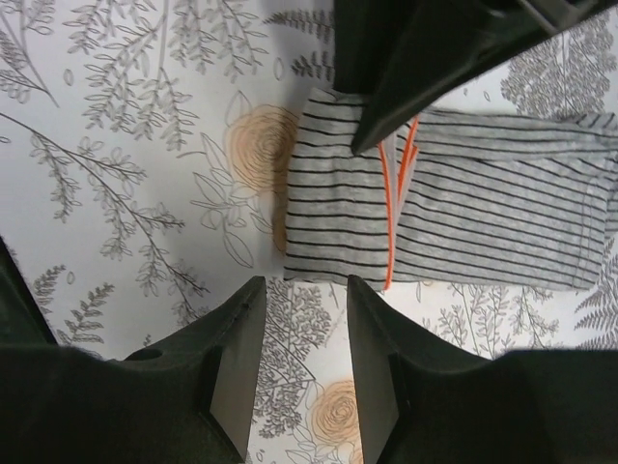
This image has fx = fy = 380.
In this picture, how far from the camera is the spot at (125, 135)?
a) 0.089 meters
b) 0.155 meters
b
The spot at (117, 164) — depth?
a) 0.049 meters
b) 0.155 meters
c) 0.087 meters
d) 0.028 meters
b
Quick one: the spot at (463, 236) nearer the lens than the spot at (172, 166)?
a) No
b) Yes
a
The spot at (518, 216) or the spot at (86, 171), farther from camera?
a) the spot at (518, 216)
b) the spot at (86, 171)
a
